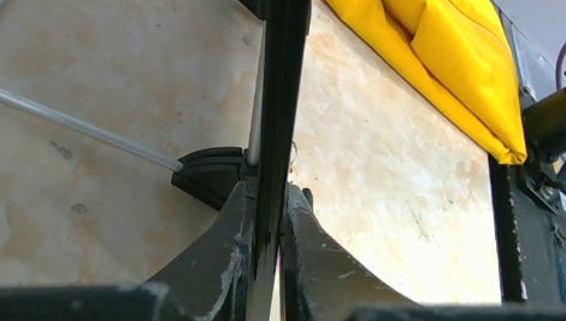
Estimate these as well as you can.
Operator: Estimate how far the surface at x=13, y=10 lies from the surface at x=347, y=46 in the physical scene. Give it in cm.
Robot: 26.0 centimeters
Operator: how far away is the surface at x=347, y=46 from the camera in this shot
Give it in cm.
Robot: 41.7 centimeters
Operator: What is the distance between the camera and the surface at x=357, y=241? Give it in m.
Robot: 0.310 meters
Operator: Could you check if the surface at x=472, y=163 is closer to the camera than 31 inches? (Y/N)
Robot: Y
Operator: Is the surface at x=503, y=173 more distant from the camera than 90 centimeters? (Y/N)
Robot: N
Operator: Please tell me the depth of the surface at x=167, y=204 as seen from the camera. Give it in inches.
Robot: 9.1 inches
